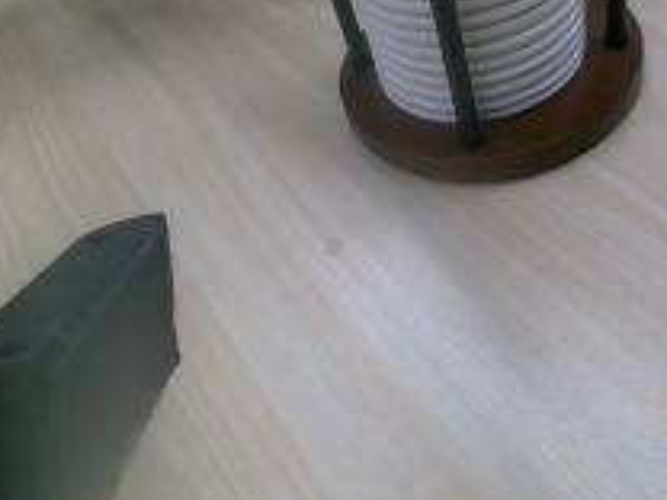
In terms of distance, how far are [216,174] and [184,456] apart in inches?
4.22

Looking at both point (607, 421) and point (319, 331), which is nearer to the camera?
point (607, 421)

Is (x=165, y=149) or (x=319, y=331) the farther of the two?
(x=165, y=149)

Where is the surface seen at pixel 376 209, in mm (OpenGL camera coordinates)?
(14, 13, -228)

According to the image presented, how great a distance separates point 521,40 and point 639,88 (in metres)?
0.053

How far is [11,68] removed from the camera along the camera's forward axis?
0.357 metres

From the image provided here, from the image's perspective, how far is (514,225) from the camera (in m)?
0.208

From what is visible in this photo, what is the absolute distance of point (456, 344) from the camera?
0.191 m

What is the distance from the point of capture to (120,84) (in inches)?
12.55

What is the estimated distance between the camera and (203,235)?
244 mm

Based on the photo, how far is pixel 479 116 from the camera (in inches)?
8.60

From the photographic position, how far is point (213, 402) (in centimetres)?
20.3

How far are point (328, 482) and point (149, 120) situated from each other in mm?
179

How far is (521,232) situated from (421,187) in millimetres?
38

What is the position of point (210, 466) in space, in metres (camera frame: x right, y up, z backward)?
(-0.032, -0.057, -0.192)

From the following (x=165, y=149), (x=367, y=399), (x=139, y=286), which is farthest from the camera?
(x=165, y=149)

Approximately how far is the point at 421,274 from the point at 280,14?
0.167 meters

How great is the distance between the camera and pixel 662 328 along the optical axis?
0.577 feet

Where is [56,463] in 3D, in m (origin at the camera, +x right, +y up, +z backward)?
(-0.026, -0.020, -0.069)

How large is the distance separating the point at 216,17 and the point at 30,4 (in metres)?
0.137

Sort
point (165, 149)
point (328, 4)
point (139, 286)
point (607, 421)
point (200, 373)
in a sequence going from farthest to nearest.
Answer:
point (328, 4), point (165, 149), point (200, 373), point (607, 421), point (139, 286)

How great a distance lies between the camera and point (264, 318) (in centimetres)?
21.5

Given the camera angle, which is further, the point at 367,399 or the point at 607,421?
the point at 367,399
